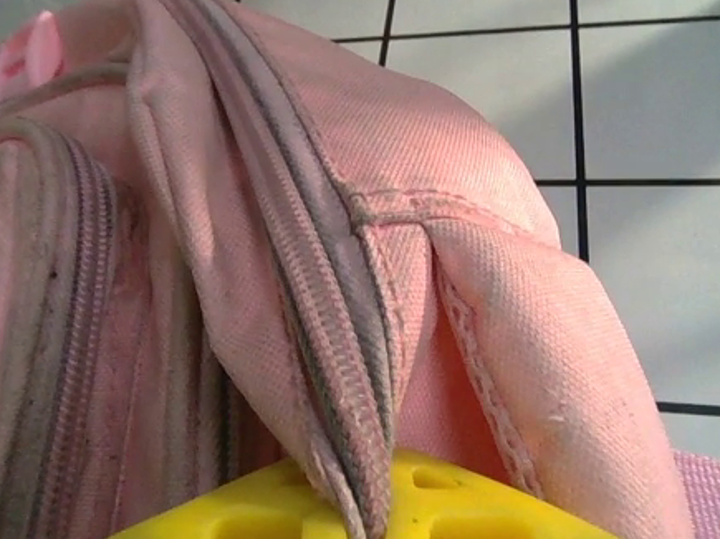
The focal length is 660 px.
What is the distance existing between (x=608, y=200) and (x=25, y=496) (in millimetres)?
254

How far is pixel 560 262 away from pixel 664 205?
0.210 metres

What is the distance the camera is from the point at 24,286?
0.107m

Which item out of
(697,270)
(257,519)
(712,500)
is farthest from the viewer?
(697,270)

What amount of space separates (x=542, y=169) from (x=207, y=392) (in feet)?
0.777

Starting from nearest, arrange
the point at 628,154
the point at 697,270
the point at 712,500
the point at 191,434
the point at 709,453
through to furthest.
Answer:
the point at 191,434
the point at 712,500
the point at 709,453
the point at 697,270
the point at 628,154

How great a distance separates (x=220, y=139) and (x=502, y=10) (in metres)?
0.293

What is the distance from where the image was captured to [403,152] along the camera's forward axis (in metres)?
0.099

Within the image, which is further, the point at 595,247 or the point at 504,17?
the point at 504,17

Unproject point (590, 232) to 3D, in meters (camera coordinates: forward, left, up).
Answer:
(0.281, -0.098, 0.016)

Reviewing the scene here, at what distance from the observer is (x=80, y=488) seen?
3.97 inches

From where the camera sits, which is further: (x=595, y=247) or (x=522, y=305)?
(x=595, y=247)

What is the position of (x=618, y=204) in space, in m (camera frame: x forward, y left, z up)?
(0.284, -0.112, 0.028)

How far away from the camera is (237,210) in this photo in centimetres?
9.5

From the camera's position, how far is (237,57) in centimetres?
11.7

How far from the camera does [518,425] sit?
87mm

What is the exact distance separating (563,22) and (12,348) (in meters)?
0.322

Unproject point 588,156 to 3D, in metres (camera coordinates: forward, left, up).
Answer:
(0.299, -0.104, 0.052)

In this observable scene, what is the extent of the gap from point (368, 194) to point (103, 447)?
58mm

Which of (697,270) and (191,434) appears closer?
(191,434)

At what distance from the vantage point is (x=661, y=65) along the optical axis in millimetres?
316

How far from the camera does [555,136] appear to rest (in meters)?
0.308

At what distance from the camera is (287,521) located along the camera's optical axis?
71 millimetres
